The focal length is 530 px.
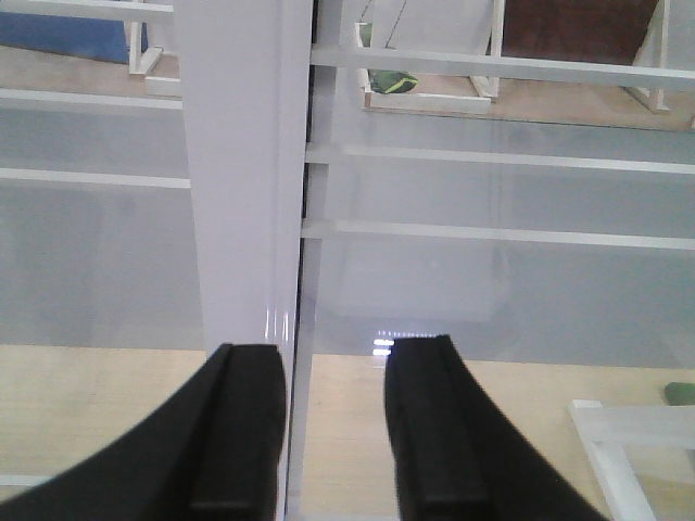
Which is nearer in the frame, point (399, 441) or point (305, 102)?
point (399, 441)

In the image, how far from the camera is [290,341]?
474mm

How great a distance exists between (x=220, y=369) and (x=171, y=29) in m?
0.299

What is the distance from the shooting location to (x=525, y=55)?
0.349 m

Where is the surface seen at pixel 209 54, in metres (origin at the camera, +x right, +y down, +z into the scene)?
(-0.075, -0.109, 0.319)

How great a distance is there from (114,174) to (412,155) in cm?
23.4

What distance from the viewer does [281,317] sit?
1.479ft

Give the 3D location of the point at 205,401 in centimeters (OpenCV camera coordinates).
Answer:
(-2.1, 2.7, 8.9)

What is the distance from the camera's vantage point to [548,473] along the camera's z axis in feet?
0.244

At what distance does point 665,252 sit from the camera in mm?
454

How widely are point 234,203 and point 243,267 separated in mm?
57

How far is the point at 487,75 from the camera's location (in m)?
0.357

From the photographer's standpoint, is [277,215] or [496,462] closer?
[496,462]

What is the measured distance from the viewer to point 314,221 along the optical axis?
43.1cm

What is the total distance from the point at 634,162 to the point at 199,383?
0.393 metres

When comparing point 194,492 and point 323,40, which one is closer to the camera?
point 194,492

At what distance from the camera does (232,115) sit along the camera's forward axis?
0.344 meters

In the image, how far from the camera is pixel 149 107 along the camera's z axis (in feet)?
1.286

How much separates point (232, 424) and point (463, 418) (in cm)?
3.7

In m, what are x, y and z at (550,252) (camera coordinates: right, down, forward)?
(0.181, 0.011, 0.456)

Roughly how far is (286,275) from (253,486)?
1.143 feet
